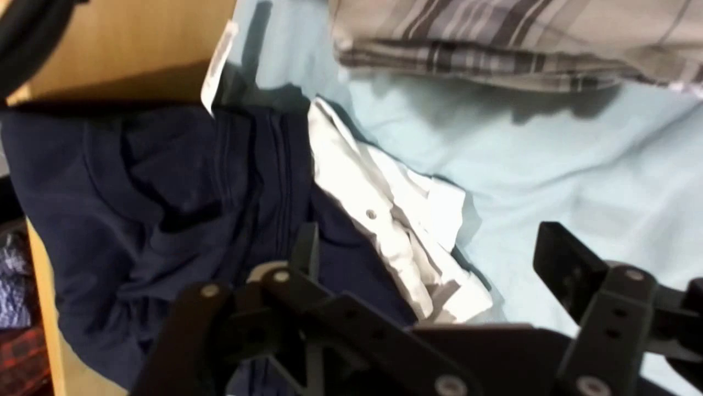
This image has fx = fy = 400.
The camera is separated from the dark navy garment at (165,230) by 26.7 cm.
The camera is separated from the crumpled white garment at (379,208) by 30.3 cm.
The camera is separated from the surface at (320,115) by 30.9 cm.
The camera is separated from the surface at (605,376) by 7.1 cm.
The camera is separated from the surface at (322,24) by 29.3 cm.
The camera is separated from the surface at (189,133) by 26.0 cm.
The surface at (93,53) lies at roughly 24.5 cm from the camera.
